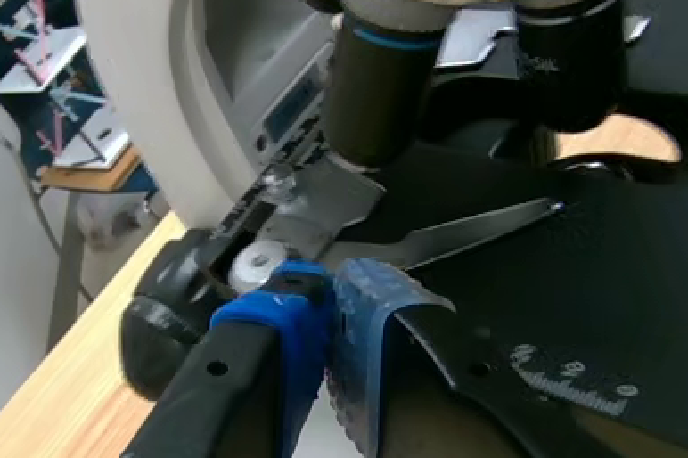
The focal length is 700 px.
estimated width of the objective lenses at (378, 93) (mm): 20
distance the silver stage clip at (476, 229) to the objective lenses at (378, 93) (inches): 1.5
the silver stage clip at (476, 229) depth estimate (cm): 15.6
